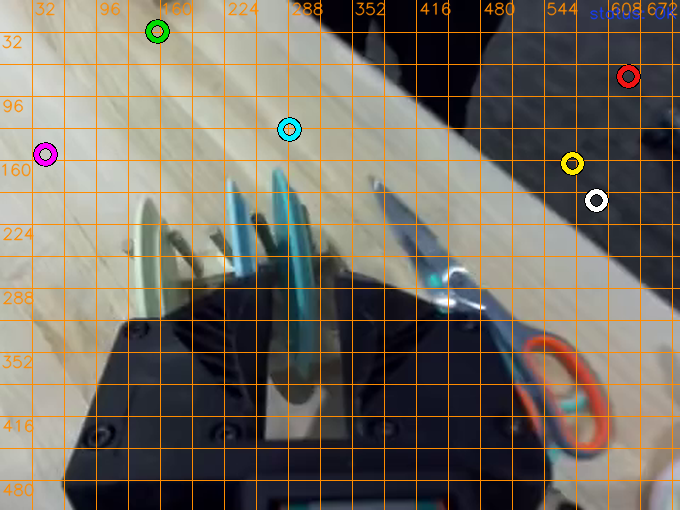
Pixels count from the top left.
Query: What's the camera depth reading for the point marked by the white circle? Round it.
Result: Depth: 132 cm.
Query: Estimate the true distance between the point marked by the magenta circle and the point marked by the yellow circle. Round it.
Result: Approximately 127 cm.
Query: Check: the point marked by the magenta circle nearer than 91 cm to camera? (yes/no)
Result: Yes.
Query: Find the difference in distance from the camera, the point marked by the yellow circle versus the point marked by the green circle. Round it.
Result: Around 92 cm deeper.
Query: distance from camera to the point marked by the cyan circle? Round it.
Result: I'd say 39 cm.
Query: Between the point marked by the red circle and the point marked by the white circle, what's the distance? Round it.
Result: It's about 40 cm.
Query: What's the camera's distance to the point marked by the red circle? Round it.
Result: Somewhere near 144 cm.
